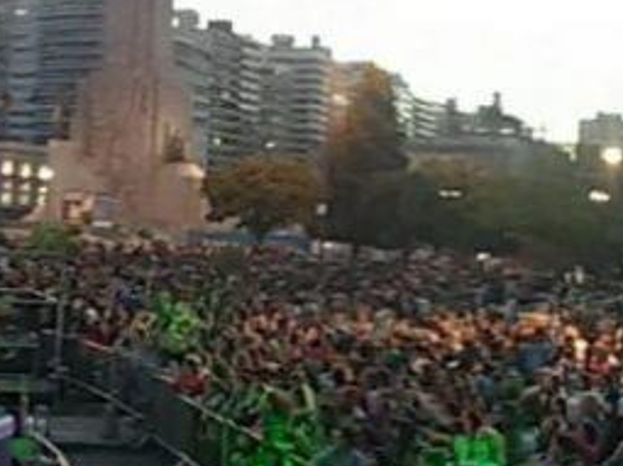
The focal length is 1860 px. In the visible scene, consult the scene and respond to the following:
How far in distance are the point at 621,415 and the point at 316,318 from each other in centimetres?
1527

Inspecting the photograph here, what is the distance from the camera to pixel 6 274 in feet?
135

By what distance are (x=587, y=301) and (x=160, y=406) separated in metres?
40.1

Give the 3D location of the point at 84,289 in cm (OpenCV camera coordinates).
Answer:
(-497, 123, 4058)

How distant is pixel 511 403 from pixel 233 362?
166 inches

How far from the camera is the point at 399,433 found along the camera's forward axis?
55.1 ft

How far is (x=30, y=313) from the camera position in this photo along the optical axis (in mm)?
31531

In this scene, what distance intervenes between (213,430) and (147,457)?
3.50 meters

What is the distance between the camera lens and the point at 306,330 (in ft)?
103

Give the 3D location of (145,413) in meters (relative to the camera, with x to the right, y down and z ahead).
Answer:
(-2.21, 2.40, 24.61)

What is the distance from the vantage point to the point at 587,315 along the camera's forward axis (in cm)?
4610

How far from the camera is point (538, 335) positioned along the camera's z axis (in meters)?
35.8

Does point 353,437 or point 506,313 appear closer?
point 353,437

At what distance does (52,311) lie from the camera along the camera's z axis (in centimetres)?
3180

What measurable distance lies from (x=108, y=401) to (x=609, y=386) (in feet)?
23.1

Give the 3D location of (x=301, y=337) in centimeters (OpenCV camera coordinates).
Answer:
(-16, 167, 2955)

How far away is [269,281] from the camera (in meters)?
57.7

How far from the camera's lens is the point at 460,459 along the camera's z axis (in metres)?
14.3

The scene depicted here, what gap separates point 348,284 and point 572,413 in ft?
128

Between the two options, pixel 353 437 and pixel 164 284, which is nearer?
pixel 353 437
